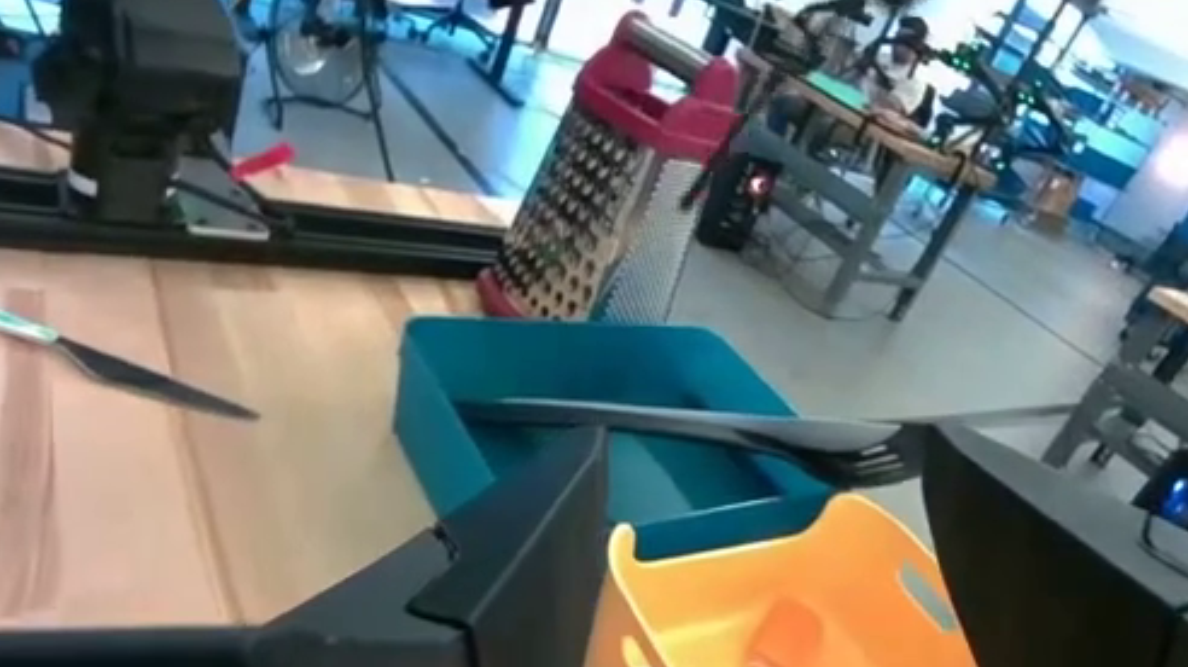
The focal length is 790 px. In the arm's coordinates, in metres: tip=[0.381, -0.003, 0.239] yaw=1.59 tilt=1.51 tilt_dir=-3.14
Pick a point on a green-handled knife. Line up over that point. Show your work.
Green-handled knife: at (187, 397)
Going straight down, the gripper lands: below the picture
Gap right in the picture ≈ -0.226 m
Gap up in the picture ≈ 0.279 m
Picture right, in the arm's axes = (cos(yaw), sin(yaw)) = (cos(1.59), sin(1.59)) = (-0.019, 1.000)
Picture up, in the arm's axes = (-sin(yaw), cos(yaw)) = (-1.000, -0.019)
Move = gap right * picture right + gap up * picture up = -0.226 * (-0.019, 1.000) + 0.279 * (-1.000, -0.019) = (-0.275, -0.231) m
New position = tip + move = (0.381, -0.003) + (-0.275, -0.231) = (0.106, -0.234) m
Distance to move = sqrt((-0.275)^2 + (-0.231)^2) = 0.359 m
Lined up to begin with (within 0.02 m)? 0.359 >= 0.02, so no
